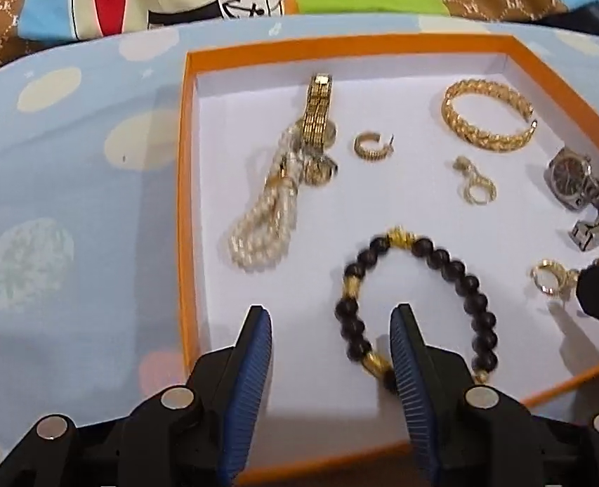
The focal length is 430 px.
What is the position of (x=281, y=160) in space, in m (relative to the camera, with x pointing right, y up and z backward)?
(-0.008, 0.037, -0.189)

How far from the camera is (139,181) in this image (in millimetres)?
195

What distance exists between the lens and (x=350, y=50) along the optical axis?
23.5 centimetres

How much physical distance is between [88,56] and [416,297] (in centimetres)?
28.9

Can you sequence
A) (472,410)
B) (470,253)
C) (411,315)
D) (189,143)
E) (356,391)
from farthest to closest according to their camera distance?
(189,143) → (470,253) → (356,391) → (411,315) → (472,410)

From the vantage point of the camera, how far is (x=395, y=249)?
171 mm

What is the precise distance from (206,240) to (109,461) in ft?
0.37

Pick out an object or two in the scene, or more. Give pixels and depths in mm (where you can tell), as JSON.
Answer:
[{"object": "pearl strand", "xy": [262, 215]}, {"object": "gold bangle", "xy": [487, 117]}, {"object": "gold watch band", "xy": [319, 109]}, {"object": "black bead bracelet", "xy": [417, 303]}, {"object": "orange-rimmed white tray", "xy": [187, 197]}, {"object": "cushion", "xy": [13, 239], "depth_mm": 173}]

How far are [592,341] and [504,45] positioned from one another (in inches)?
7.83

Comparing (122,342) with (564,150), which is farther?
(564,150)

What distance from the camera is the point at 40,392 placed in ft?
0.43

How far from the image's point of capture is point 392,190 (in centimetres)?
19.1

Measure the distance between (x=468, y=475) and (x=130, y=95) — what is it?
257 mm

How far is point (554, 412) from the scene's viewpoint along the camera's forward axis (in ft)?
0.40

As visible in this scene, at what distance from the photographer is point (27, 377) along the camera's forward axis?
0.440ft

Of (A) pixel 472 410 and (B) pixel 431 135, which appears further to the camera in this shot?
(B) pixel 431 135

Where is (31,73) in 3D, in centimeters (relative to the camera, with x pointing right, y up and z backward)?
(-21.4, 12.7, -27.3)

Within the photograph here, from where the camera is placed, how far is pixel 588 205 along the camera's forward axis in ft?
0.59
